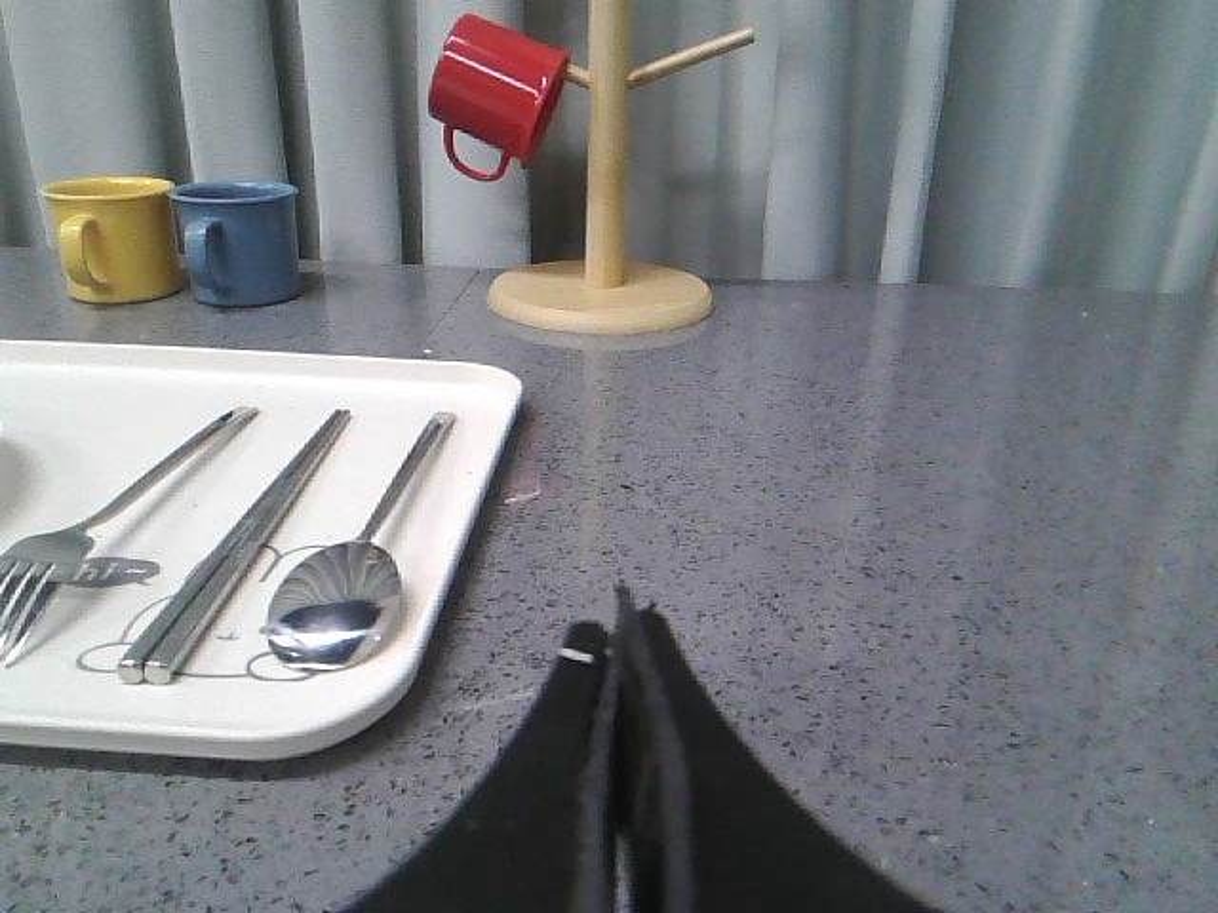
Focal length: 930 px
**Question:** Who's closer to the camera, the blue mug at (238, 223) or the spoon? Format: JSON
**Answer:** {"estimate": "spoon"}

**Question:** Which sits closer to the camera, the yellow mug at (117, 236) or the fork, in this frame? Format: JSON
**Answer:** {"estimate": "fork"}

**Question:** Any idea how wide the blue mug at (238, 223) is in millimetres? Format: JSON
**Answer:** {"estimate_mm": 66}

